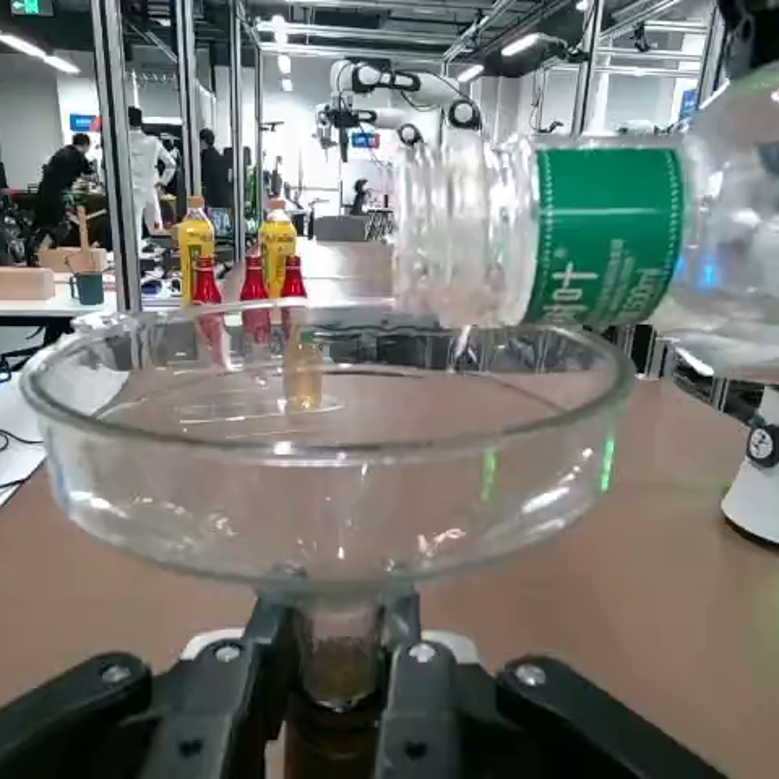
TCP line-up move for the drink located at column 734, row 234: Right 0.10 metres / up 0.09 metres.
